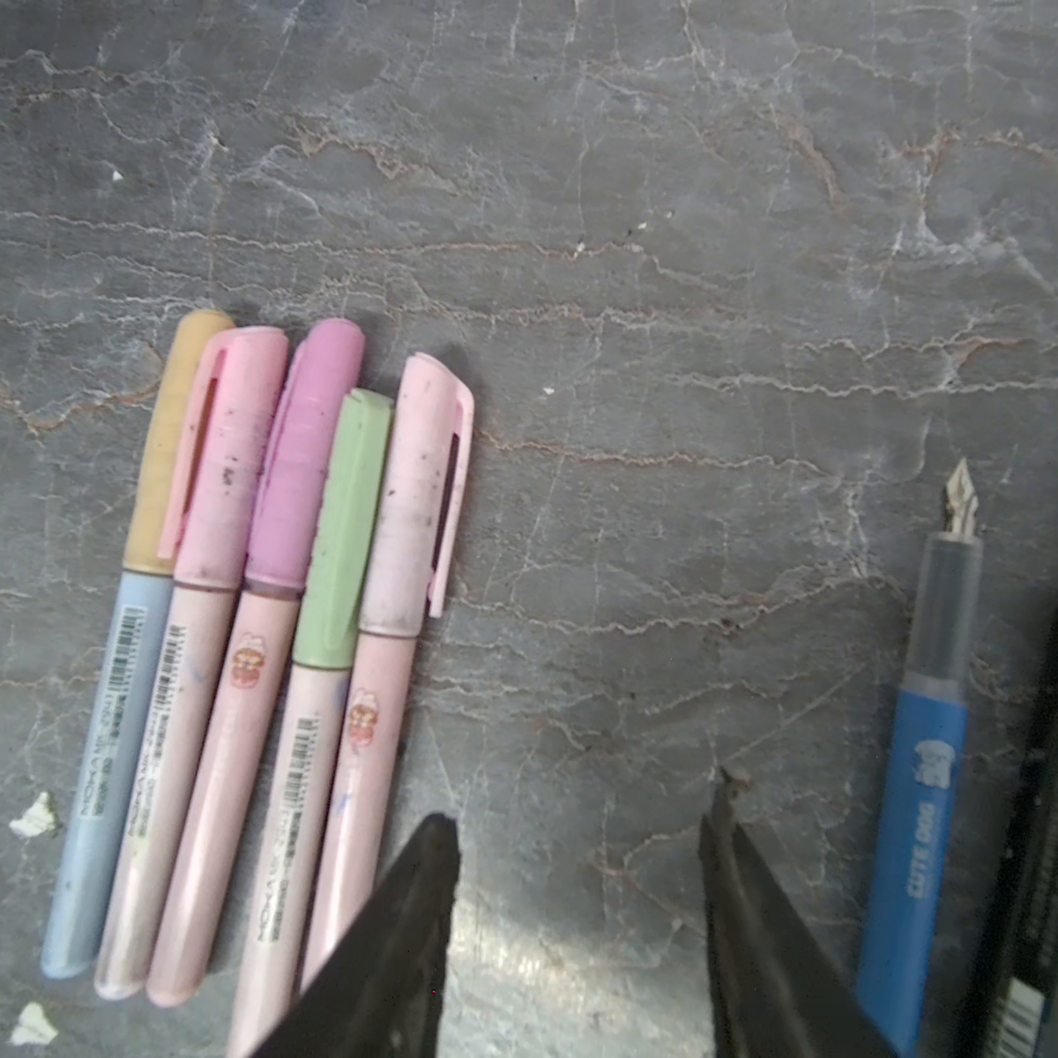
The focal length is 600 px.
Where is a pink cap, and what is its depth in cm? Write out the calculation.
Pixel: (330, 354)
Endpoints: (267, 584), (337, 319)
Span in pixels = sqrt((337 - 267)^2 + (584 - 319)^2) = 274 px
Physical span ≈ 5.9 cm
Distance from the camera = focal length * physical span / span in pixels = 600 * 5.9 / 274 = 12.9 cm
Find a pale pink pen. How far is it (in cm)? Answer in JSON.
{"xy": [242, 368], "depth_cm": 13.7}
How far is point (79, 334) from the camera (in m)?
0.157
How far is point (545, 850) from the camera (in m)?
0.127
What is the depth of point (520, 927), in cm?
12.6
